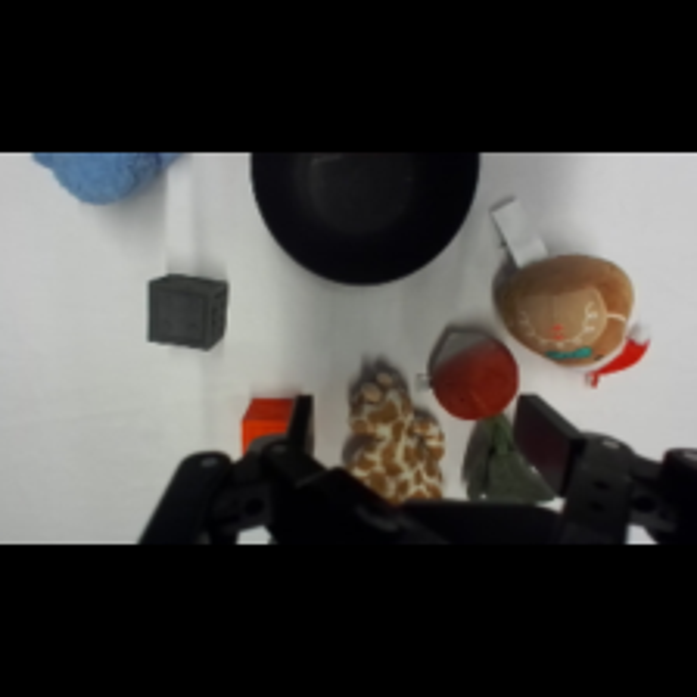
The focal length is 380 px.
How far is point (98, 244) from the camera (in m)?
0.36
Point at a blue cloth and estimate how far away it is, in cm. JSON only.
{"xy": [98, 172], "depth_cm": 27.5}
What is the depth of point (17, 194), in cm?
34.7
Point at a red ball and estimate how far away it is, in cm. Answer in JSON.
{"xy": [471, 371], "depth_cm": 33.2}
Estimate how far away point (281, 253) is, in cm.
36.6
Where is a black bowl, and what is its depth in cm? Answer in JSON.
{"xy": [365, 210], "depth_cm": 35.5}
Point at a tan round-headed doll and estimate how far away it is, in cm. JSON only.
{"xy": [564, 306], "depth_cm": 30.5}
